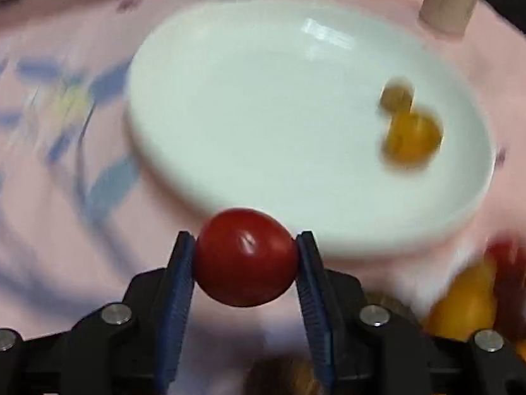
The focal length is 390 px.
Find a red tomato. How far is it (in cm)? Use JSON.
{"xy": [244, 253], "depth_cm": 10.3}
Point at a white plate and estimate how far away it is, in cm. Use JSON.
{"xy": [251, 96], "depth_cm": 27.9}
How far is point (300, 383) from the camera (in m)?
0.148
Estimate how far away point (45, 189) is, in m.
0.208
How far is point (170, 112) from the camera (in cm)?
24.7
